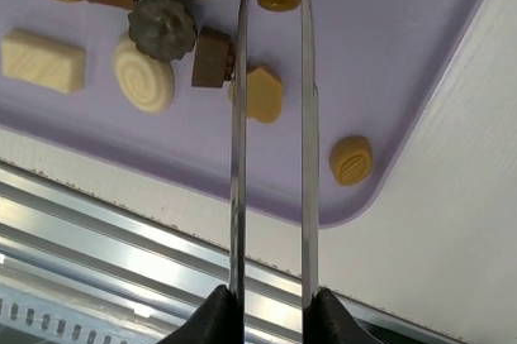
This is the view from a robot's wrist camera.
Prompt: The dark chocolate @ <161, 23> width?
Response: 2.8 cm

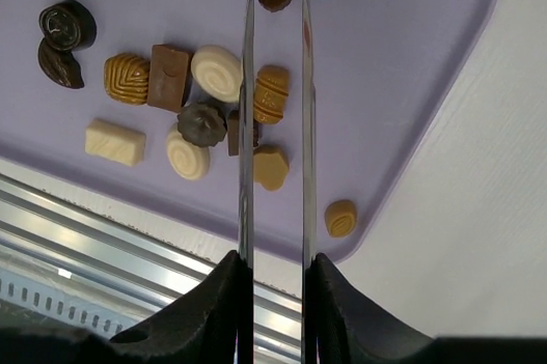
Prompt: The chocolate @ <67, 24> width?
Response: 2.9 cm

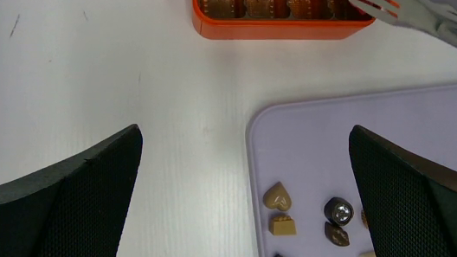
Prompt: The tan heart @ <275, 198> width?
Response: 2.6 cm

